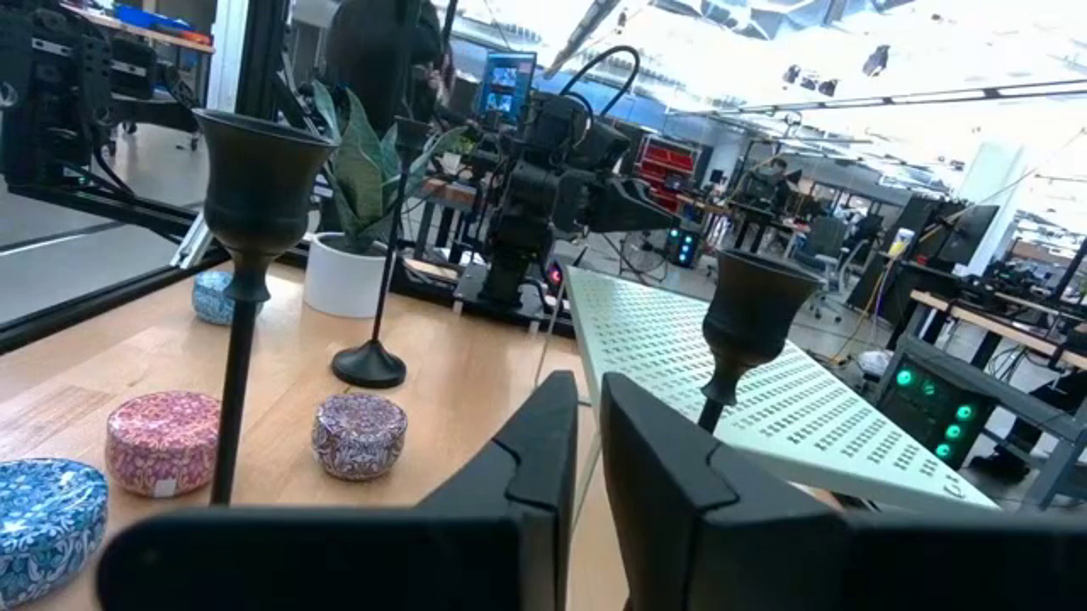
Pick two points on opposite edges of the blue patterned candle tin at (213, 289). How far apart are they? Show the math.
Real size ~ 5.1 cm
Edge pixels: (213, 270), (213, 323)
Size in pixels = 323 - 270 = 53 px
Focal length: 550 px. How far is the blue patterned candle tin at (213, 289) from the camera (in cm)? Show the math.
Depth = focal length * real size / size in pixels = 550 * 5.1 / 53 = 52.9 cm
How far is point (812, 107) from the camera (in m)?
4.919
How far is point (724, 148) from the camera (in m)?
5.402
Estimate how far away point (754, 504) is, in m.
0.058
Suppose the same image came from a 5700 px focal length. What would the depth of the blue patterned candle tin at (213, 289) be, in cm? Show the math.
Depth = focal length * real size / size in pixels = 5700 * 5.1 / 53 = 548.5 cm
